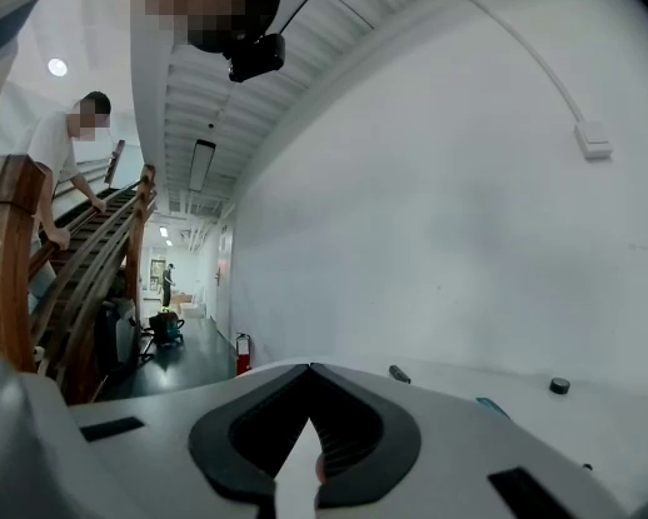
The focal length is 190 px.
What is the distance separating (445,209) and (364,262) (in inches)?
13.48

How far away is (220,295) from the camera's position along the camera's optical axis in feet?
8.95

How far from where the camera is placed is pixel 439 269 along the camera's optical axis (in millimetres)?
518

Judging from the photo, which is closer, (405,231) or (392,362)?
(392,362)

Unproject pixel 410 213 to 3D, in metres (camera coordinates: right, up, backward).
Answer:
(0.292, 0.157, -0.606)

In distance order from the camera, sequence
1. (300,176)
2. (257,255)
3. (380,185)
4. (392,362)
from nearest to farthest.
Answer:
1. (392,362)
2. (380,185)
3. (300,176)
4. (257,255)

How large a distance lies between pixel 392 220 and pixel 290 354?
94.8 cm

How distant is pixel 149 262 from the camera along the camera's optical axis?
128.25 inches

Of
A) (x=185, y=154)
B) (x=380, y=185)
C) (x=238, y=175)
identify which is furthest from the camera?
(x=238, y=175)

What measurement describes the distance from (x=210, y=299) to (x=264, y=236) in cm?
291.4

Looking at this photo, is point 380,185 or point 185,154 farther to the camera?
point 185,154

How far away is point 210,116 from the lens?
4.791 feet

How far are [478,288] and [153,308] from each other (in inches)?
199.84

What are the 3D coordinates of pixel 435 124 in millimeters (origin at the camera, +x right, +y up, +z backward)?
(390, 468, -537)

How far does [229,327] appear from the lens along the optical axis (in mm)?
2259

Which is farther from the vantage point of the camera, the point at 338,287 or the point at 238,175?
the point at 238,175

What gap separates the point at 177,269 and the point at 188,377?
3123 mm

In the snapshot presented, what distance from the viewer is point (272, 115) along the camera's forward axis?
1.58 m

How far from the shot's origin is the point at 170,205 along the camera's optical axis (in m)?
3.16

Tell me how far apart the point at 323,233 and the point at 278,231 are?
51.8cm

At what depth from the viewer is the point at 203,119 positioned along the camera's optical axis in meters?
1.47

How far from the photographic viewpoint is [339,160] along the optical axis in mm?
903

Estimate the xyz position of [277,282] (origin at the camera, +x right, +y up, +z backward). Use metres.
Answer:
(-0.327, -0.156, -1.283)
